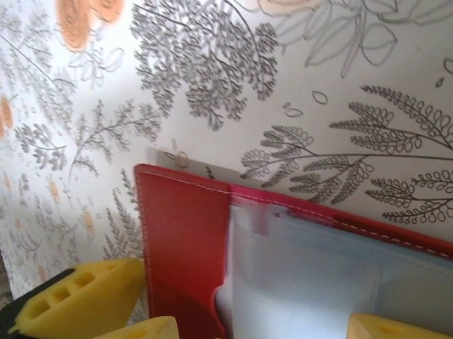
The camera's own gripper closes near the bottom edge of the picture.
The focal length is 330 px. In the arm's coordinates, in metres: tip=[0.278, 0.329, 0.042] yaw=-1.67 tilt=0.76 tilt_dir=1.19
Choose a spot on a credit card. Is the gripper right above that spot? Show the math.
Credit card: at (299, 332)
Where the gripper would land: (299, 304)
Error right in the picture ≈ 0.000 m
Error up in the picture ≈ -0.010 m
Picture right, in the arm's axes = (cos(yaw), sin(yaw)) = (cos(-1.67), sin(-1.67)) = (-0.099, -0.995)
Picture up, in the arm's axes = (-sin(yaw), cos(yaw)) = (0.995, -0.099)
Move = error right · picture right + error up · picture up = 0.000 · (-0.099, -0.995) + (-0.010) · (0.995, -0.099) = (-0.010, 0.001) m
New position = tip + move = (0.278, 0.329) + (-0.010, 0.001) = (0.268, 0.330) m
Length of the move = √((-0.010)² + 0.001²) = 0.010 m
Lined up (within 0.02 m)? 0.010 < 0.02, so yes
